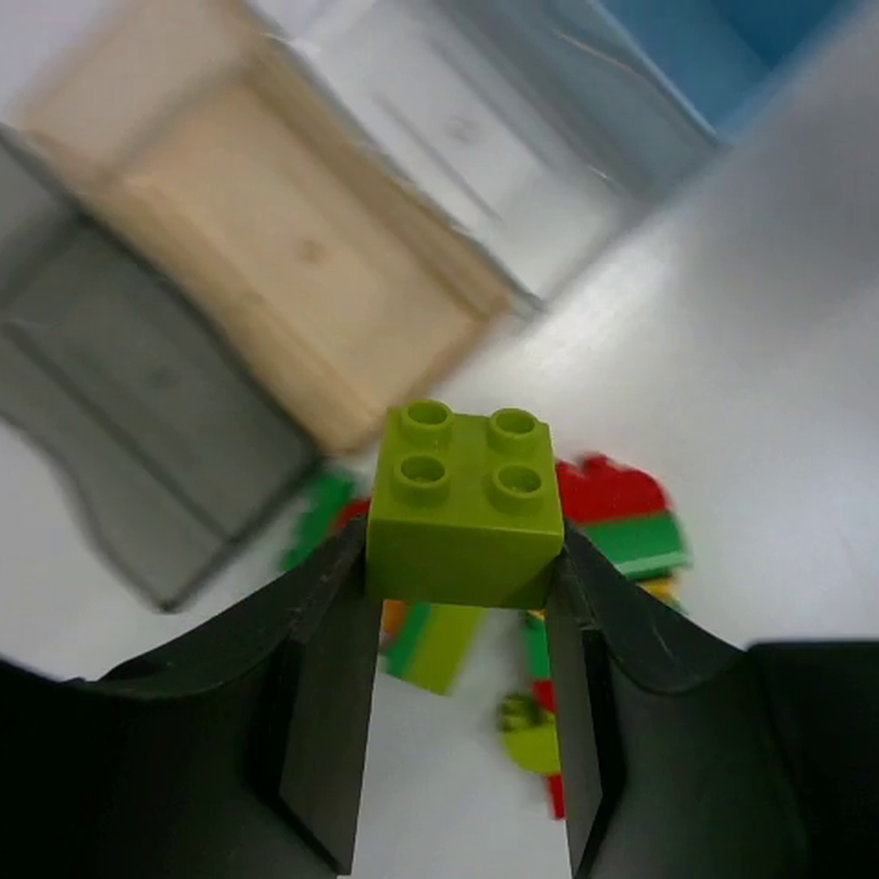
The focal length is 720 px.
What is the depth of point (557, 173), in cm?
29.3
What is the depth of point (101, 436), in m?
0.30
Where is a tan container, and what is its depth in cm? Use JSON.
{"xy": [182, 118], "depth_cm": 29.0}
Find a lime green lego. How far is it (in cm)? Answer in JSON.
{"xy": [466, 511], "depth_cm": 11.5}
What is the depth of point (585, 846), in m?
0.08
